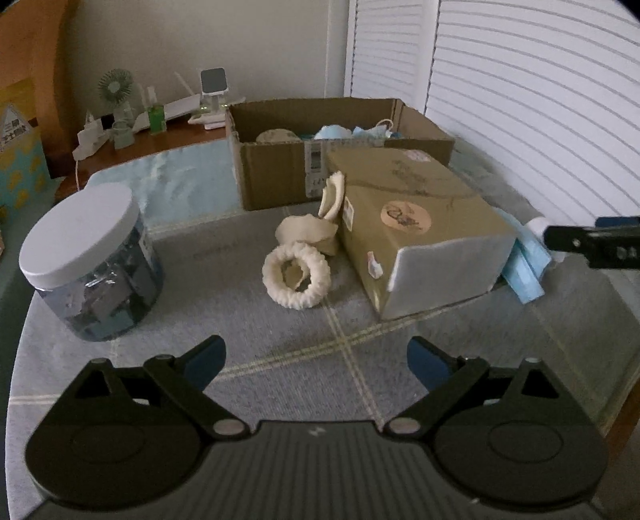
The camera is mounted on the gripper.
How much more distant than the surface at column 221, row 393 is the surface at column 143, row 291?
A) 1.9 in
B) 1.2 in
B) 1.2 in
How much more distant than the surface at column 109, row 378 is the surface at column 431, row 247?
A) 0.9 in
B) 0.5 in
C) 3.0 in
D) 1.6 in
C) 3.0 in
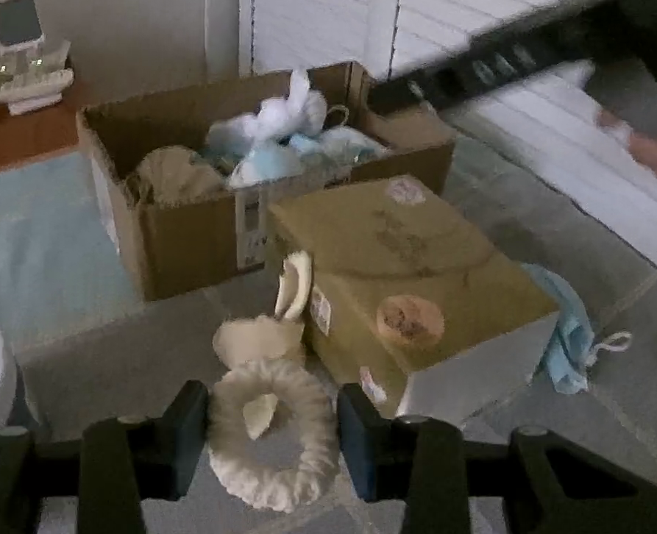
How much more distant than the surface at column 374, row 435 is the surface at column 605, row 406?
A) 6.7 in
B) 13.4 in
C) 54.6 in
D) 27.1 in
A) 6.7 in
